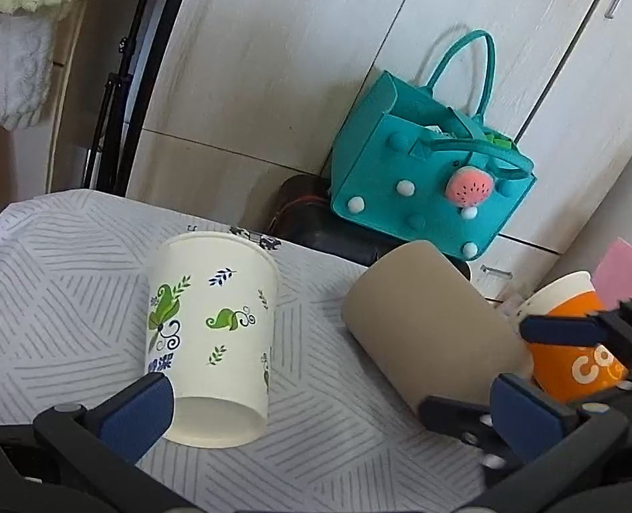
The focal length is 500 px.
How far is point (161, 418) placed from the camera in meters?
0.126

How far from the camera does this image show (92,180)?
1.121 metres

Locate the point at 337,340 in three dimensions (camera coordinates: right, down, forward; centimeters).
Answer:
(1.3, 5.3, 31.1)

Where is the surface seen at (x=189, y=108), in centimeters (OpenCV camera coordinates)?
(-21.8, -25.4, 80.5)

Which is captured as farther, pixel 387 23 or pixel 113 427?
pixel 387 23

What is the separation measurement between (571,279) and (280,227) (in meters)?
0.522

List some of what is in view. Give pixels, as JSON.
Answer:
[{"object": "orange cup", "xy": [576, 346]}]

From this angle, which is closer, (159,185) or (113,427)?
(113,427)

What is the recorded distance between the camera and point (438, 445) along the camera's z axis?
10.80 inches

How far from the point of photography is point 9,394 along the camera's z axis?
0.185 meters

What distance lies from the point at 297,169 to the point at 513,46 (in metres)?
0.474

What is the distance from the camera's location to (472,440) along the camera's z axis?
20.7 centimetres

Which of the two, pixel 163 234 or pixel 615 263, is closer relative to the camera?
pixel 163 234

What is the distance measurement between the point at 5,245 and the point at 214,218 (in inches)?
27.99

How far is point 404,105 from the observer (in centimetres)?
76.1

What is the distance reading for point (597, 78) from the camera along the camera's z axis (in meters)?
0.877

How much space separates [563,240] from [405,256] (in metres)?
1.049

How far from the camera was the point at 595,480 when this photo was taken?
0.235 feet
